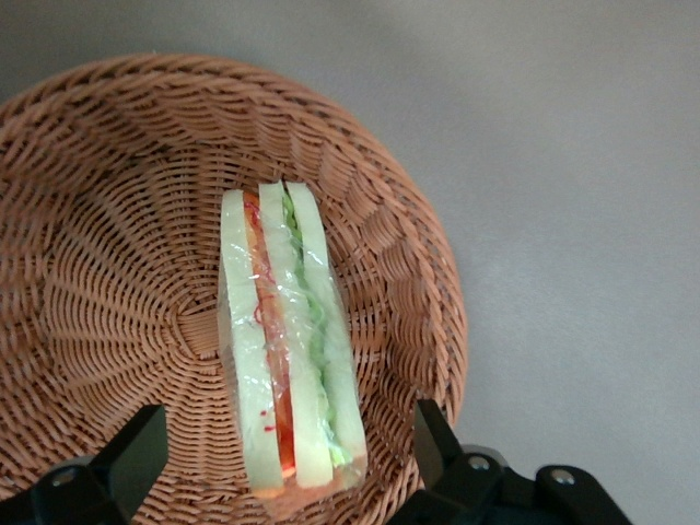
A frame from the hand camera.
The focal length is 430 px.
Q: Compute the depth difference, the sandwich at 287,348 minus the spot at 454,469. Report lengths in mm. Format: JSON
A: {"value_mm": 56}
Q: Report the depth difference of the spot at 571,384 with respect to the spot at 296,327. Report lengths in mm. Format: JSON
A: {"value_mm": 108}
Q: If I'm looking through this camera, how far away is the spot at 249,236 in mm? Format: JSON
A: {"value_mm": 198}
Q: Find the depth of the spot at 552,259. Report lengths in mm. Format: JSON
A: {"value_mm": 263}
Q: Am I right that the spot at 619,454 is closer to the camera than the spot at 86,73, or not? Format: JSON
A: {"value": false}
